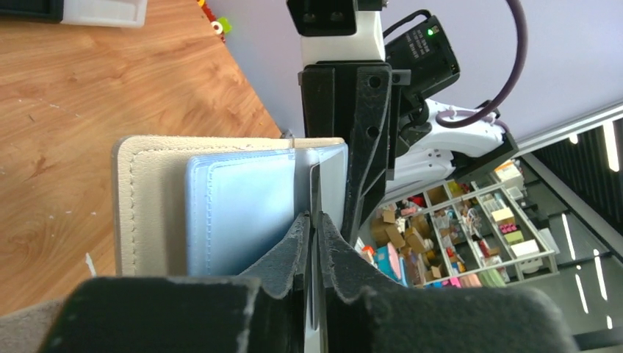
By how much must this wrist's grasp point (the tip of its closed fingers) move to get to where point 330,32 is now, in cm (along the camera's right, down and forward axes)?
(1.0, -11.4, 5.9)

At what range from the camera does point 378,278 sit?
0.077m

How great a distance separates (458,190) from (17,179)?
18.363ft

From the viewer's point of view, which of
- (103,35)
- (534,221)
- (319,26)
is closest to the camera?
(319,26)

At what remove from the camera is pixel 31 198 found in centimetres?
25.5

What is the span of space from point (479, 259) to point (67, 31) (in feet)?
16.485

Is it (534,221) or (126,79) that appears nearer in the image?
(126,79)

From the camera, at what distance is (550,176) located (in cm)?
475.1

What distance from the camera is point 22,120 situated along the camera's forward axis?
27.1 centimetres

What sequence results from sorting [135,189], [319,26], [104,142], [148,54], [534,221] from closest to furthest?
[135,189] < [319,26] < [104,142] < [148,54] < [534,221]

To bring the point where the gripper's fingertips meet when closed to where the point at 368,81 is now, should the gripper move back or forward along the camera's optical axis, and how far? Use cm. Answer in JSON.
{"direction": "forward", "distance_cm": 5.4}

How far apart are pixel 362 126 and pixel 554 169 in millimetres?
5738

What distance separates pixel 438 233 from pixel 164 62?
5.130 metres

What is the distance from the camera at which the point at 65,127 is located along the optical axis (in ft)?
0.989

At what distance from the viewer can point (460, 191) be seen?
5.197 metres

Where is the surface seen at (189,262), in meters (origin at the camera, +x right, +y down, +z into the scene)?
(-0.038, 0.025, 0.094)

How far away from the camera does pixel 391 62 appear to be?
0.936 ft

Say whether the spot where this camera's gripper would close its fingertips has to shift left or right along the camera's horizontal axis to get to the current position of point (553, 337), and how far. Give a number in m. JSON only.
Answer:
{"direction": "right", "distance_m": 0.025}

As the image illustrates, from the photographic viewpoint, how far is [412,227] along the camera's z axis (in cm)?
462.6

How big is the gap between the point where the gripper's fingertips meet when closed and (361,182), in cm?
6.1

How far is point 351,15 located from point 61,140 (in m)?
0.286

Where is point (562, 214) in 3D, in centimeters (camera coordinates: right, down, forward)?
(346.8, 49.1, 444.3)

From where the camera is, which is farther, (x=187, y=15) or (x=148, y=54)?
(x=187, y=15)

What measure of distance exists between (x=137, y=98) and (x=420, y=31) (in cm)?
34.4

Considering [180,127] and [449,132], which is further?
[180,127]

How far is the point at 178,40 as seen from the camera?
0.533 meters

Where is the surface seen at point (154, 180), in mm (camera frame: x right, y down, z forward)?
(-49, 0, 95)
